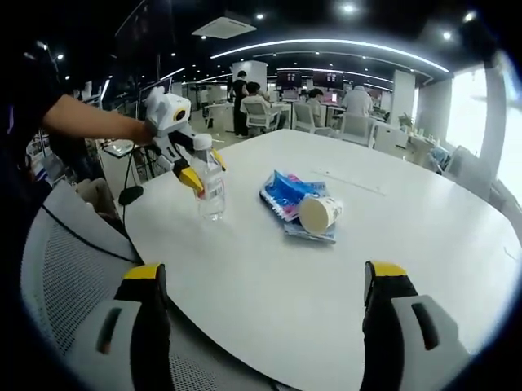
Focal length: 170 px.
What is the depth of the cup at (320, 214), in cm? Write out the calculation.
Physical span ≈ 7.1 cm
Opposite edges: (320, 197), (320, 235)
Span in pixels = 235 − 197 = 38 px
Depth = focal length × physical span ÷ span in pixels = 170 × 7.1 ÷ 38 = 31.8 cm
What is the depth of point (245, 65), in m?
4.665
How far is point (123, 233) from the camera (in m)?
0.317
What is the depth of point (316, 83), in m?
2.744
